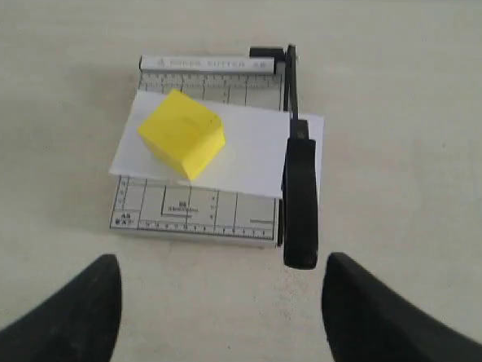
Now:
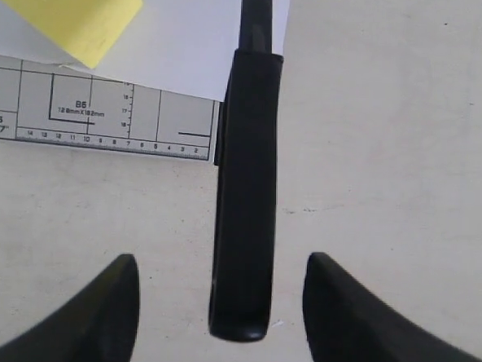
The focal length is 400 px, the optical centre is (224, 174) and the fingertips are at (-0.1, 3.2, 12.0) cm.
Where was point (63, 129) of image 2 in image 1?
[170, 220]
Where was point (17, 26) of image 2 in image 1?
[146, 158]
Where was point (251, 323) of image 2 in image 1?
[306, 255]
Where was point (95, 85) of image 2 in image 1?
[193, 192]
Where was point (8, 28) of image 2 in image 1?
[140, 160]
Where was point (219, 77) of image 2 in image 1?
[275, 180]
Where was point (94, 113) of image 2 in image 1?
[191, 210]
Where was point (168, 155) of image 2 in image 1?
[243, 236]
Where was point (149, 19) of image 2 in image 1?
[229, 151]
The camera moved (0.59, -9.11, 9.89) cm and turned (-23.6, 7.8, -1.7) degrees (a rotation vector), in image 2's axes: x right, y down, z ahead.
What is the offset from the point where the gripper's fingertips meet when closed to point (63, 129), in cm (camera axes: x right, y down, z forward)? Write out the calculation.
In image 1: (170, 220)
Lens distortion: small
Corrected for the turn = (170, 220) rotated by (23.6, -7.8, 1.7) degrees = (110, 47)
Shift in y = 47 - 129 = -82 px
Pixels from centre = 47 - 174 = -127 px
Depth = (focal length × move down - pixels from centre × move ahead) / shift = (400 × (-9.11) - (-127) × 9.89) / (-82) = (-3644 - (-1256.03)) / (-82) = -2387.97 / (-82) = 29.1 cm
Right of the camera ≈ -11.5 cm
Down from the camera ≈ -3.2 cm
Offset = (right, down, depth) - fingertips = (-11.5, -3.2, 29.1) - (-0.1, 3.2, 12.0) = (-11.4, -6.4, 17.1) cm
Is that point where the fingertips would close? no
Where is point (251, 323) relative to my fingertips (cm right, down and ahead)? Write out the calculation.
In image 1: (306, 255)
Lens distortion: small
Corrected for the turn = (306, 255) rotated by (23.6, -7.8, 1.7) degrees = (250, 89)
Shift in y = 89 - 323 = -234 px
Pixels from centre = 89 - 174 = -85 px
Depth = (focal length × move down - pixels from centre × move ahead) / shift = (400 × (-9.11) - (-85) × 9.89) / (-234) = (-3644 - (-840.65)) / (-234) = -2803.35 / (-234) = 12.0 cm
Right of the camera = (x - centre x) × depth / focal length = (251 - 224) × 12.0 / 400 = 0.8 cm
Down from the camera = (y - centre y) × depth / focal length = (323 - 174) × 12.0 / 400 = 4.5 cm
Offset = (right, down, depth) - fingertips = (0.8, 4.5, 12.0) - (-0.1, 3.2, 12.0) = (0.9, 1.3, 0.0) cm
Is that point where the fingertips would close? maybe
